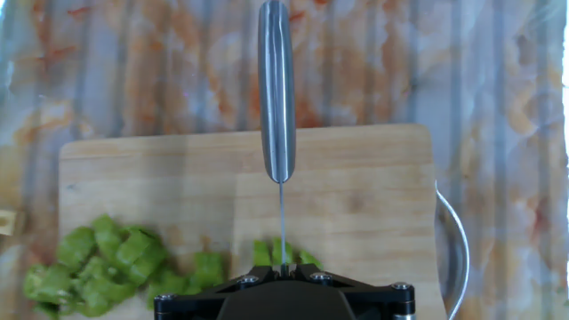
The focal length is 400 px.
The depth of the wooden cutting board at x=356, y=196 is 14in.
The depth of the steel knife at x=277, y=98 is 7in.
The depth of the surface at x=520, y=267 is 14in.
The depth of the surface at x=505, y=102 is 15in.
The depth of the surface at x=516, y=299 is 14in.
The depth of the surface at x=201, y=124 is 15in.
